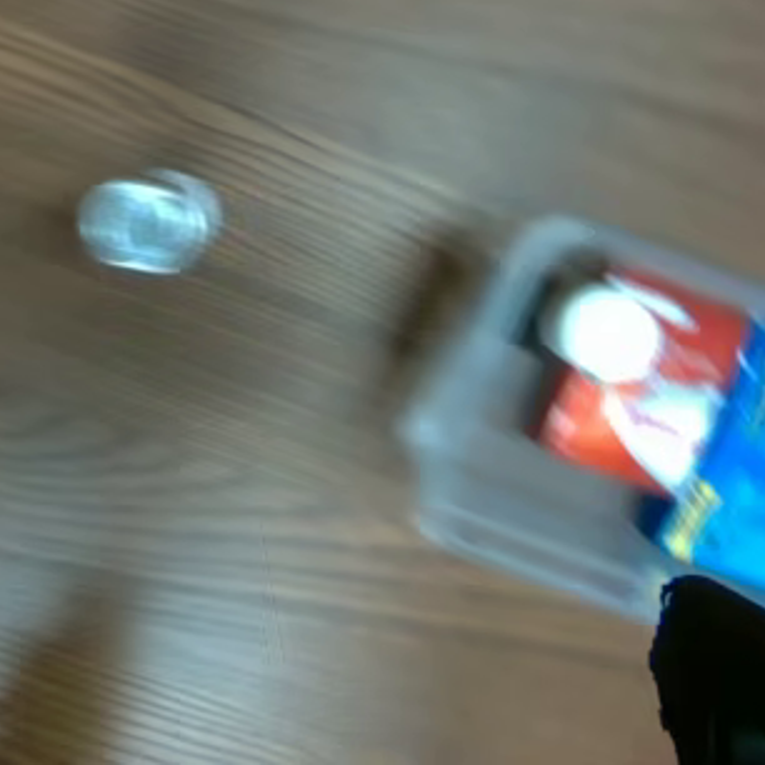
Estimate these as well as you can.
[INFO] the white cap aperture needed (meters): 0.04
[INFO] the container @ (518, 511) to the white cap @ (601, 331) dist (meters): 0.16
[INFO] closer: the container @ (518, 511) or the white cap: white cap
